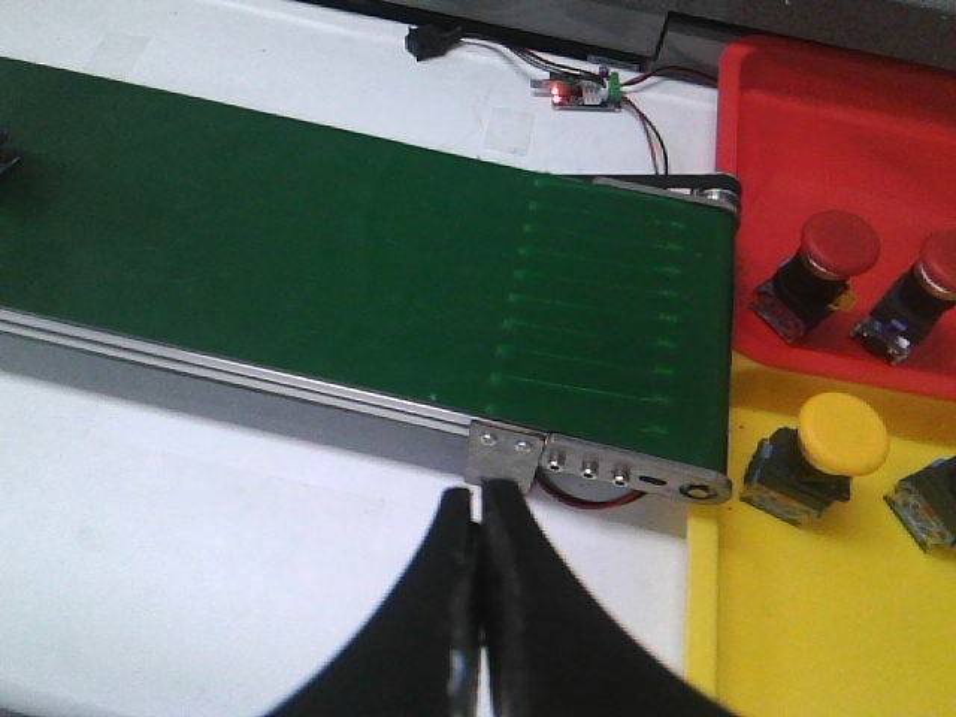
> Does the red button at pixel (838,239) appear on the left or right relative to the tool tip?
Compared with the jaws, the red button at pixel (838,239) is off to the right.
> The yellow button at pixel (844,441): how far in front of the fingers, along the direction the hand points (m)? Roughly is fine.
Along the gripper's pointing direction, the yellow button at pixel (844,441) lies ahead of the fingertips by 0.18m.
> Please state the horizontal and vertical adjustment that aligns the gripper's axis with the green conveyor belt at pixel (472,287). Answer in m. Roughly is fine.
The sideways and vertical offset from the gripper's axis to the green conveyor belt at pixel (472,287) is 0.01m to the left and 0.03m down.
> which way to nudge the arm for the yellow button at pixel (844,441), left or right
Measured against the claw, the yellow button at pixel (844,441) lies right.
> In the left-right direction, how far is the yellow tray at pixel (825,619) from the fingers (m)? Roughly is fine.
The off-center distance of the yellow tray at pixel (825,619) from the gripper centerline is 0.16m to the right.
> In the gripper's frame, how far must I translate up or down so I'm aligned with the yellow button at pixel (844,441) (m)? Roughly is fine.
For the arm to point straight at the yellow button at pixel (844,441), its up/down shift in gripper coordinates is 0.08m down.
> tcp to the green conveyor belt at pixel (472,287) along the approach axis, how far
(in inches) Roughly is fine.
The green conveyor belt at pixel (472,287) lies ahead of the gripper tips, along the gripper axis, by 9in.
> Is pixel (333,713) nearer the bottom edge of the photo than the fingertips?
Yep.
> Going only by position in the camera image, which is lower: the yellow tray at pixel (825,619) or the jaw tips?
The yellow tray at pixel (825,619) is lower in the camera image.
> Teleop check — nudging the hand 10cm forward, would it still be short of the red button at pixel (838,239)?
Yep
